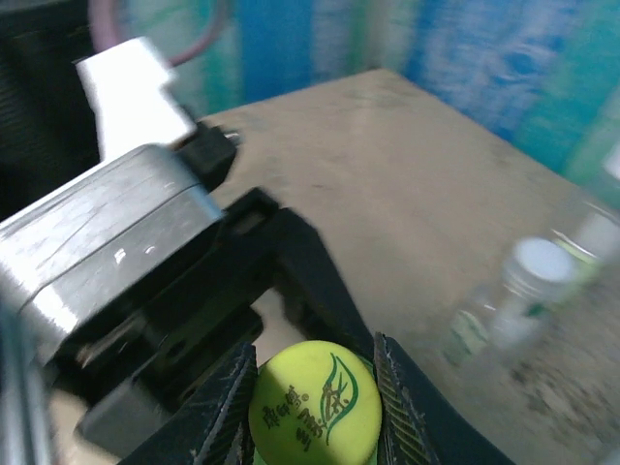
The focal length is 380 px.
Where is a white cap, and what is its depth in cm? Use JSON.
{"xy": [539, 268], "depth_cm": 25.3}
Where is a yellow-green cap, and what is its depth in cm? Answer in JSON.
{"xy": [315, 406], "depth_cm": 7.2}
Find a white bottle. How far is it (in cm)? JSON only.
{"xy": [500, 320], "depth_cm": 28.9}
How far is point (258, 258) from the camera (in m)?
0.139
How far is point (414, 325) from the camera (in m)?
0.400
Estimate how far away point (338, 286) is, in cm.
14.0
